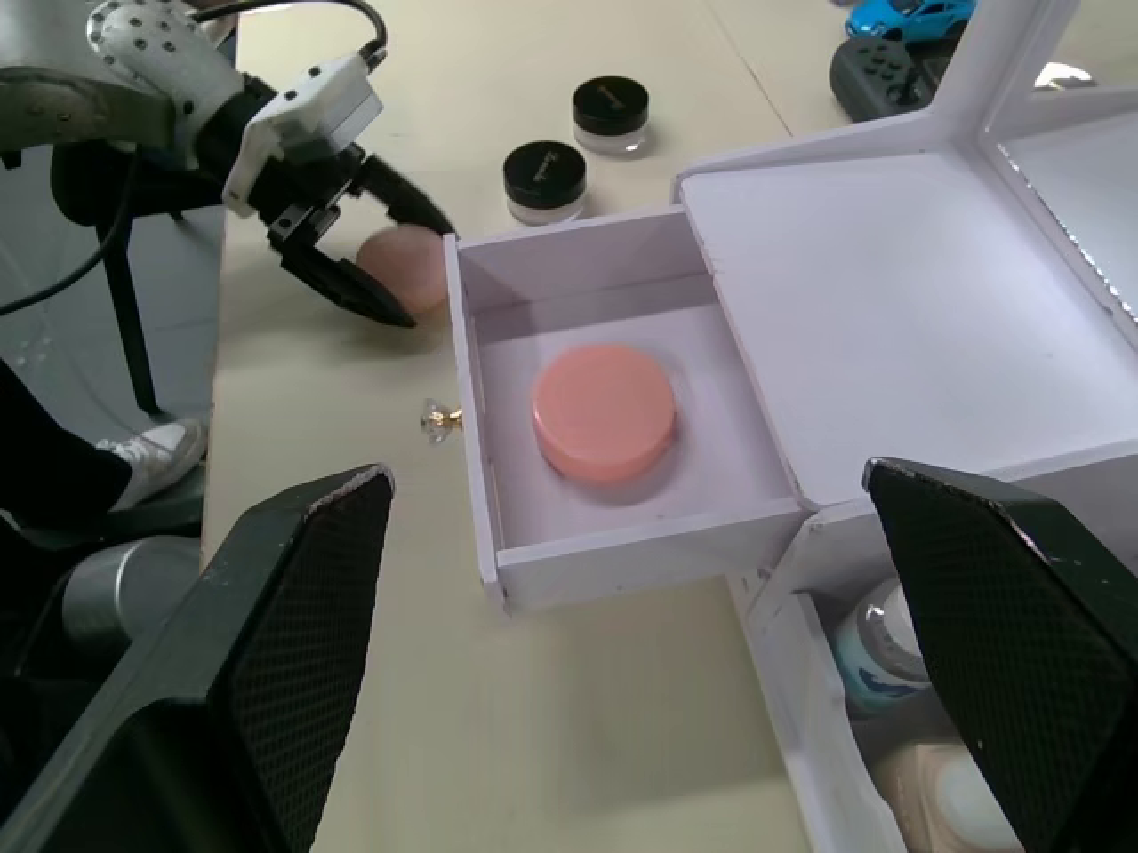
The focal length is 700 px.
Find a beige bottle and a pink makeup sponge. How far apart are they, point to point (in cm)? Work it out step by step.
Beige bottle: pixel (934, 789), depth ≈ 20.7 cm
Pink makeup sponge: pixel (601, 398), depth ≈ 26.4 cm
Gap in the image plane ≈ 15.3 cm
Depth gap = 26.4 - 20.7 = 5.7 cm
Distance = √(gap in the image plane² + depth gap²) = √(15.3² + 5.7²) = 16.3 cm
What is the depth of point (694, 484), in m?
0.259
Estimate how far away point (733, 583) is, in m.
0.301
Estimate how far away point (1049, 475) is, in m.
0.209
